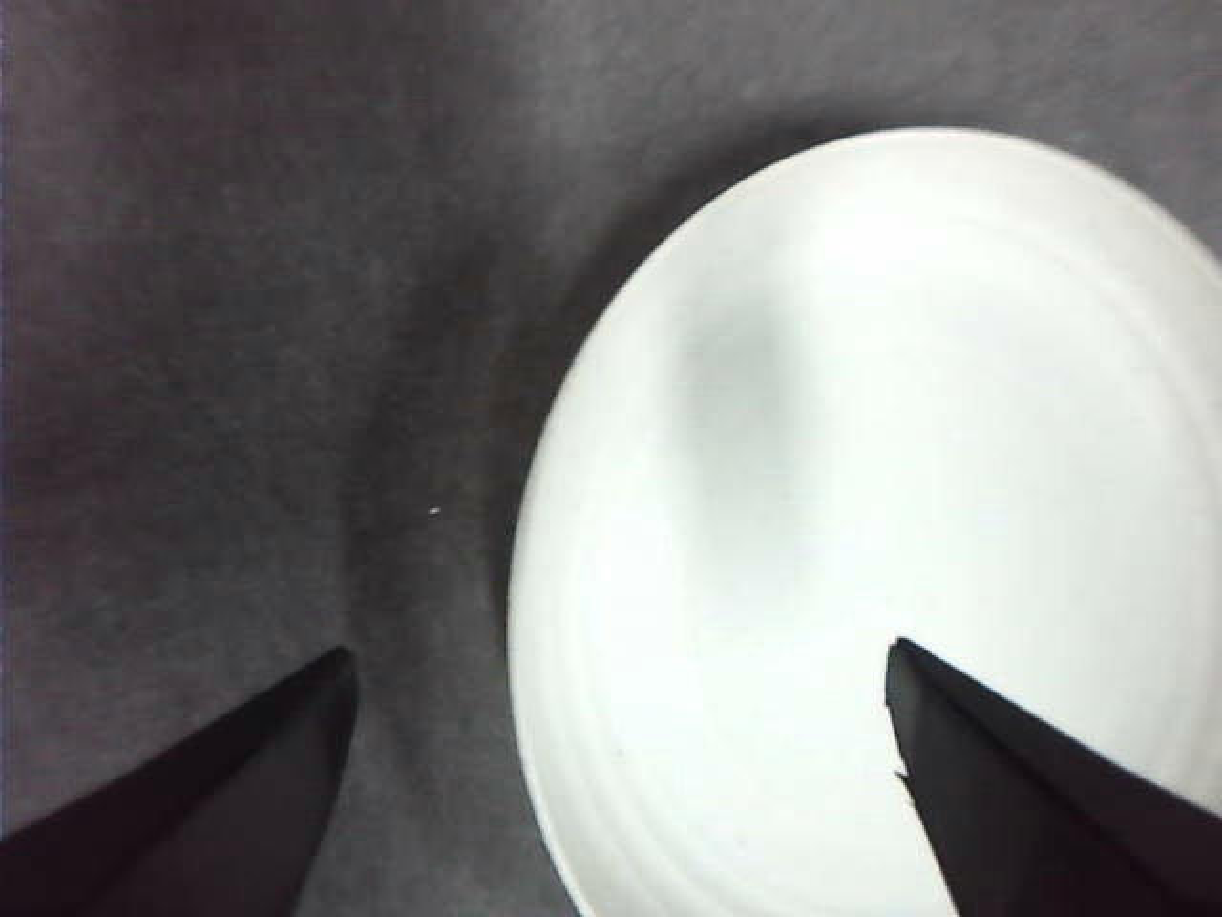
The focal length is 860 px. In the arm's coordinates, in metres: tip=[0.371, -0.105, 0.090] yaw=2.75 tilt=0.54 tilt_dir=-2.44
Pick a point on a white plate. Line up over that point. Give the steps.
White plate: pixel (905, 390)
Going straight down, the gripper lands at: (561, 638)
Gap right in the picture ≈ 0.086 m
Gap up in the picture ≈ 0.055 m
Picture right, in the arm's axes = (cos(yaw), sin(yaw)) = (cos(2.75), sin(2.75)) = (-0.924, 0.382)
Picture up, in the arm's axes = (-sin(yaw), cos(yaw)) = (-0.382, -0.924)
Move = gap right * picture right + gap up * picture up = 0.086 * (-0.924, 0.382) + 0.055 * (-0.382, -0.924) = (-0.100, -0.018) m
New position = tip + move = (0.371, -0.105) + (-0.100, -0.018) = (0.271, -0.123) m
Distance to move = sqrt((-0.100)^2 + (-0.018)^2) = 0.102 m
Lined up before the move (within 0.02 m)? 0.102 >= 0.02, so no
